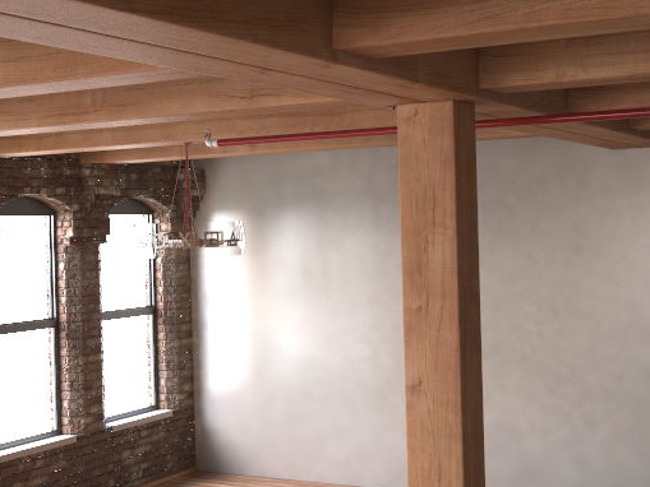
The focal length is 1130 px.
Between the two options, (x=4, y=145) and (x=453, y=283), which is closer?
(x=453, y=283)

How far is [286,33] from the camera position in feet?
12.1

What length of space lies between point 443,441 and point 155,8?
9.84ft

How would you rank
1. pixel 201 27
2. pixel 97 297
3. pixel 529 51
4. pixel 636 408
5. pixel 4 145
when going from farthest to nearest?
pixel 97 297 → pixel 636 408 → pixel 4 145 → pixel 529 51 → pixel 201 27

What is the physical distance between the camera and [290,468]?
11221 mm

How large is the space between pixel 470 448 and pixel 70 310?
5584 mm

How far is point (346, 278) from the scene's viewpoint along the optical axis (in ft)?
35.7

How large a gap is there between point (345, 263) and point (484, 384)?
176 centimetres

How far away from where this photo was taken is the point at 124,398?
1100 cm

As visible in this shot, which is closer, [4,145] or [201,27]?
[201,27]

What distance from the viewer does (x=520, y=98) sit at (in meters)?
5.81

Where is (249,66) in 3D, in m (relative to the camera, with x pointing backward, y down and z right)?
(-4.03, -0.63, -0.27)

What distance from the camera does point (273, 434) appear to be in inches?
445

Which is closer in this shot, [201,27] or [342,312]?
[201,27]

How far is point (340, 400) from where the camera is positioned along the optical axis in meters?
10.9

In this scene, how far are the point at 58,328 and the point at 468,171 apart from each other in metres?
5.71

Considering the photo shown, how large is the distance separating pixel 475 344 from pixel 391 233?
514 cm

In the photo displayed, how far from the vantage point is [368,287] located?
10765mm

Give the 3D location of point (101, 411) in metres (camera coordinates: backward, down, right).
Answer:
(-10.42, 1.55, -2.06)

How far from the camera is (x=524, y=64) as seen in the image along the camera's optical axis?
16.9ft

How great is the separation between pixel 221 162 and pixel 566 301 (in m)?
3.79

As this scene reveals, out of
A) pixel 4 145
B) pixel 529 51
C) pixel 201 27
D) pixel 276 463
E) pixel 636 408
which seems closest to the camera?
pixel 201 27

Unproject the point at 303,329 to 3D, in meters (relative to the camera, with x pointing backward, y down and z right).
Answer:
(-11.11, 0.84, -0.21)
